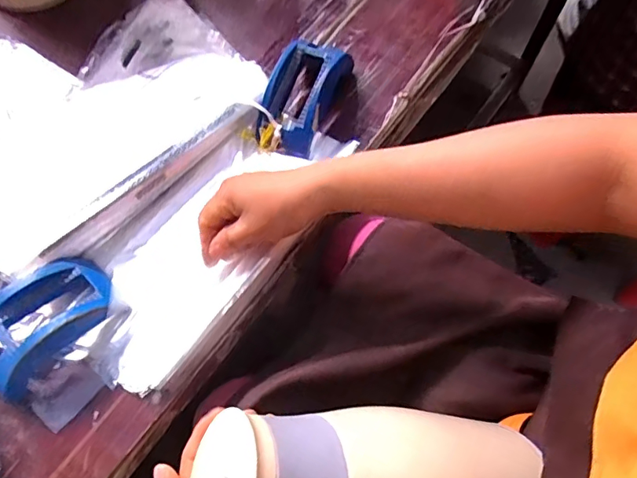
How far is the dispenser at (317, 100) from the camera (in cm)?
49.4
